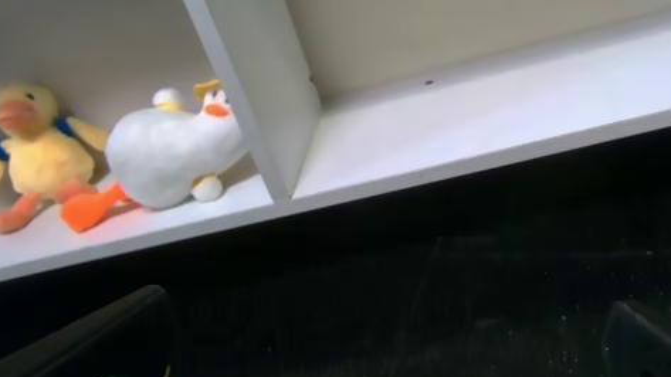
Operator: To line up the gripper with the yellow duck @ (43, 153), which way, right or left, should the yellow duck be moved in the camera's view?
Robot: Right.
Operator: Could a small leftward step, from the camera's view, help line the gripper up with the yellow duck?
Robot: Yes.
